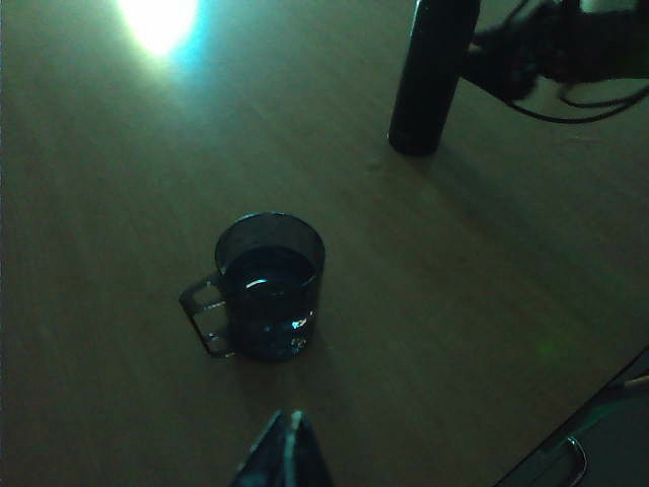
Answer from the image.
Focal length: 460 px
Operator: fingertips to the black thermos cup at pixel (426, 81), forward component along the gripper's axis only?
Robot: 36.2 cm
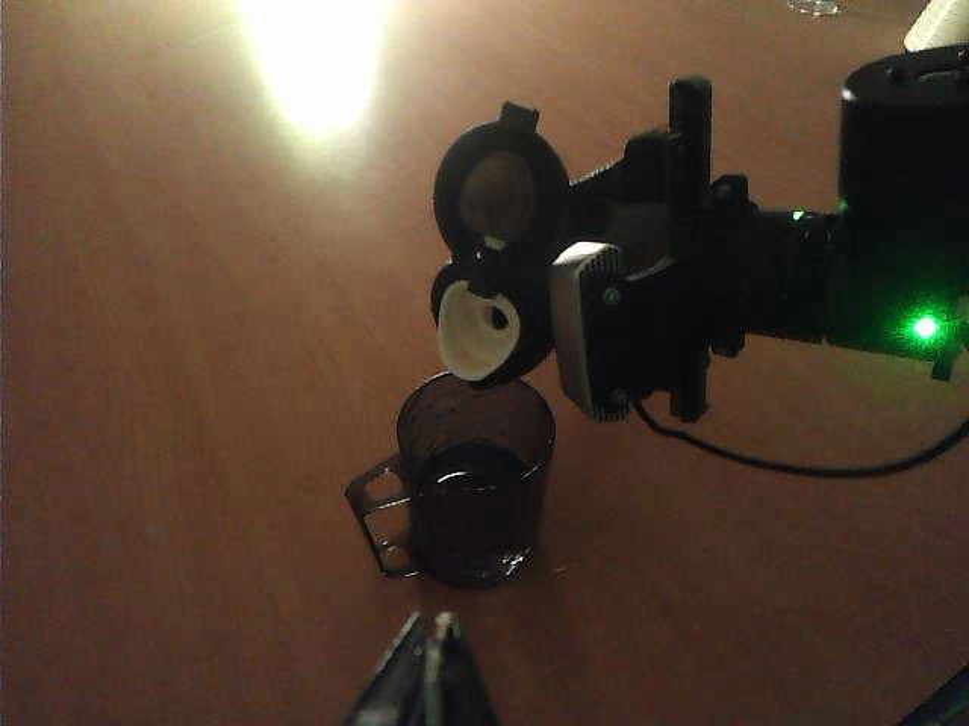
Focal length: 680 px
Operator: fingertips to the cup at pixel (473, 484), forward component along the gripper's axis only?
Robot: 9.8 cm
